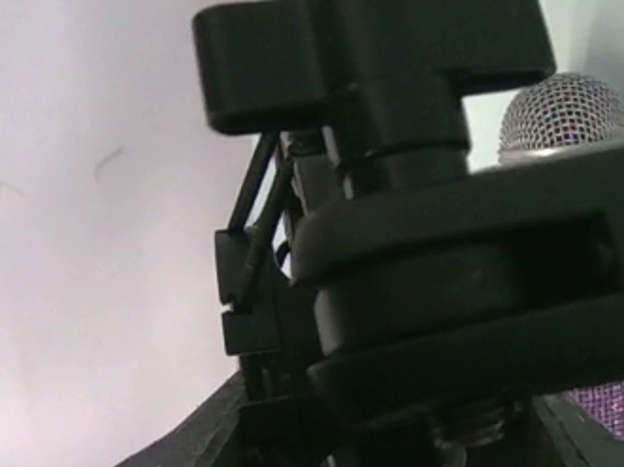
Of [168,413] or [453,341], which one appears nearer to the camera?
[453,341]

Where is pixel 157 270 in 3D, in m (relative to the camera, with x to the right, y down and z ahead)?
(-0.145, 0.037, 0.796)

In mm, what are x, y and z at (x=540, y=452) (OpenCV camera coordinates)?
(32, 31, 109)

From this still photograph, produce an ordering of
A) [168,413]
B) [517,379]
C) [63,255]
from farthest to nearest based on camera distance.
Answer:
[168,413] > [63,255] > [517,379]

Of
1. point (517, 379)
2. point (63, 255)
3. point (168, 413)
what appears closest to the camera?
point (517, 379)

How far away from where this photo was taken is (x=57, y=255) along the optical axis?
0.755 metres

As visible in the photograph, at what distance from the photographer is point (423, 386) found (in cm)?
9.2

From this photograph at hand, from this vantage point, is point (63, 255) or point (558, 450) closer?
point (558, 450)

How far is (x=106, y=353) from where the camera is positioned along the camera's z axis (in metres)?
0.804

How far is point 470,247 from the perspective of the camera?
9.4 centimetres

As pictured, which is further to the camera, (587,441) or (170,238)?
(170,238)

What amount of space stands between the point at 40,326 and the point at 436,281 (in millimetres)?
730

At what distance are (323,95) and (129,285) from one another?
700mm

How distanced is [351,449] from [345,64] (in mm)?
61

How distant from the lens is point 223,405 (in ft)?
0.386

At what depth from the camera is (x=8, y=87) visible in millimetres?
696

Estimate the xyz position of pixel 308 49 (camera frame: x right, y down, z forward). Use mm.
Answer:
(0, -26, 117)

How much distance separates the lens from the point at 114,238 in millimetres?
770

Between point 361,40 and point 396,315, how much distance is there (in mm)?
40

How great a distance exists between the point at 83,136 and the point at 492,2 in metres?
0.655

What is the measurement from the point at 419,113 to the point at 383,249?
0.023 meters

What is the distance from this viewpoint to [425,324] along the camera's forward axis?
3.65 inches

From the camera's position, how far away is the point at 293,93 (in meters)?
0.115
